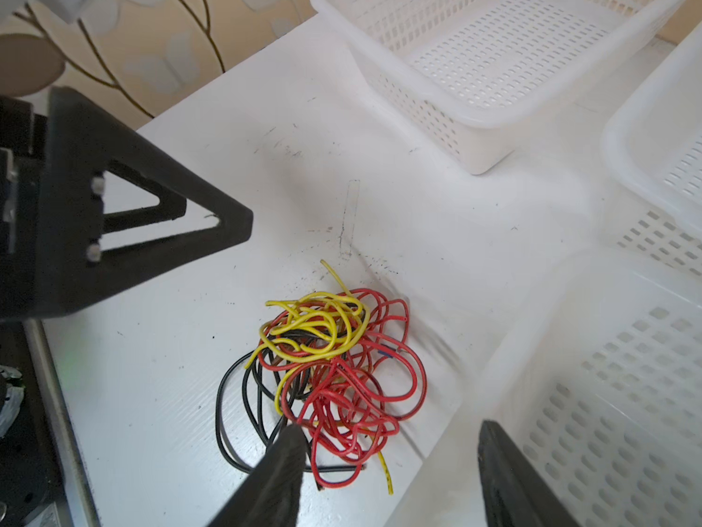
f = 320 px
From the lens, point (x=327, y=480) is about 23.3 centimetres away.
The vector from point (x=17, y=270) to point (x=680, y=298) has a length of 25.6 centimetres.
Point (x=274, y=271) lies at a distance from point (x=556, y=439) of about 26.4 centimetres.
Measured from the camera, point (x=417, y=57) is 39.3 centimetres away.
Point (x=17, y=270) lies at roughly 10.7 centimetres from the camera.
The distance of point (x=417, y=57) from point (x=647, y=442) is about 42.8 centimetres.
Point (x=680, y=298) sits 13.2 centimetres from the camera.
